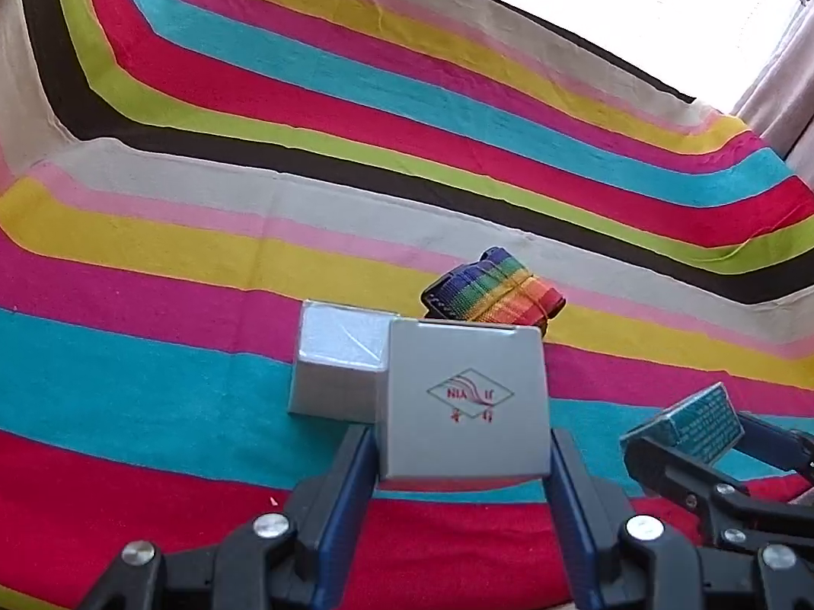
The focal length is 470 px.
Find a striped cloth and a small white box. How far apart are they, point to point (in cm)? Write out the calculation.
Striped cloth: at (180, 141), depth: about 28.9 cm
Small white box: at (463, 413), depth: about 10.3 cm
Offset in the image plane: about 26.1 cm
Depth offset = 28.9 - 10.3 = 18.6 cm
Distance = sqrt(offset in the image plane^2 + depth offset^2) = sqrt(26.1^2 + 18.6^2) = 32.0 cm
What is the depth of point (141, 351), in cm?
17.4
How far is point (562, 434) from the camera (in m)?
0.109
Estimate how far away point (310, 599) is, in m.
0.065
